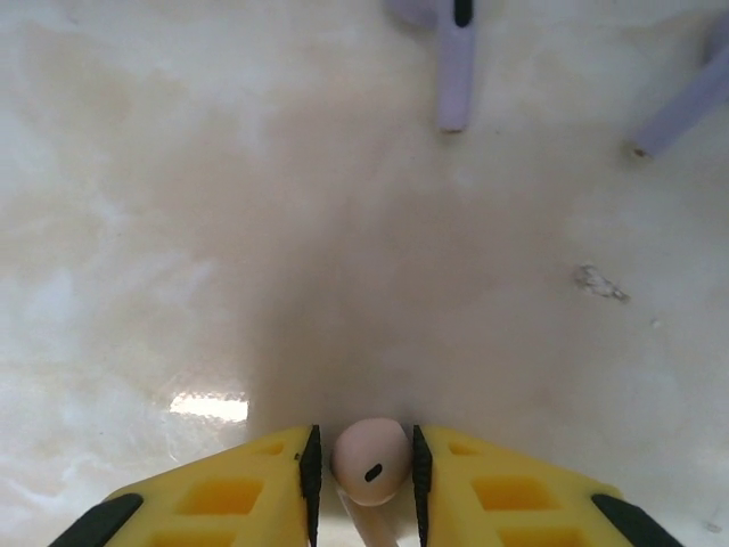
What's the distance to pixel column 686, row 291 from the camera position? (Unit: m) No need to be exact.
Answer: around 0.08 m
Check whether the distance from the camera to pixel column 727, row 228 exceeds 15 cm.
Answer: no
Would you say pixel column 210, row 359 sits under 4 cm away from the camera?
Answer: no
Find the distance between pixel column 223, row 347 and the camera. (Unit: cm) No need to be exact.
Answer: around 9 cm
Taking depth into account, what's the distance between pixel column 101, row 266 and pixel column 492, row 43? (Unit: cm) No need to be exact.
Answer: around 9 cm
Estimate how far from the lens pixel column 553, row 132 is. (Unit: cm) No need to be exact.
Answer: around 8 cm
